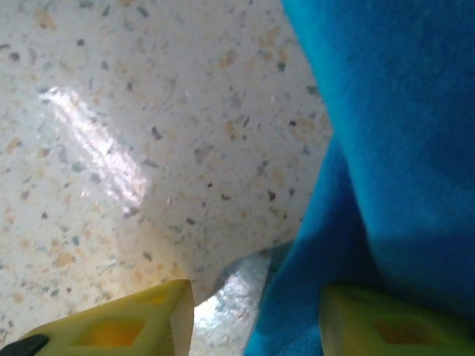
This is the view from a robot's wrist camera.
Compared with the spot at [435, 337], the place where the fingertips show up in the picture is higher.
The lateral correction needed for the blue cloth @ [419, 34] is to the right.
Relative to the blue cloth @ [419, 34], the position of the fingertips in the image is lower.
